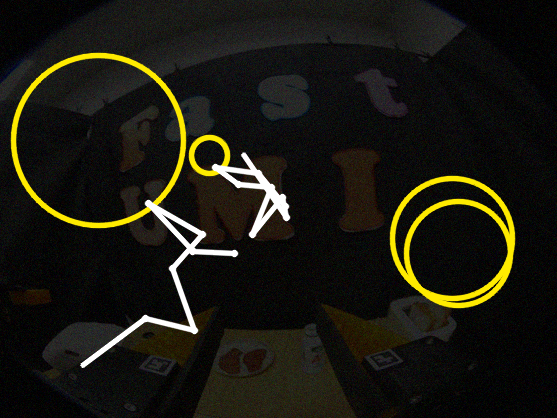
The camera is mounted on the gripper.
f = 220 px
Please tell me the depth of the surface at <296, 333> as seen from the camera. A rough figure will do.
609 millimeters

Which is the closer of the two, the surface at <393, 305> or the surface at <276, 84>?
the surface at <393, 305>

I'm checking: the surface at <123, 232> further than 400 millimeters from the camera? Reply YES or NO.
YES

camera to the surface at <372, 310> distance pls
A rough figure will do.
666 millimeters

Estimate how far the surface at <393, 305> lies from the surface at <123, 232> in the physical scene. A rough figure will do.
1099 millimeters

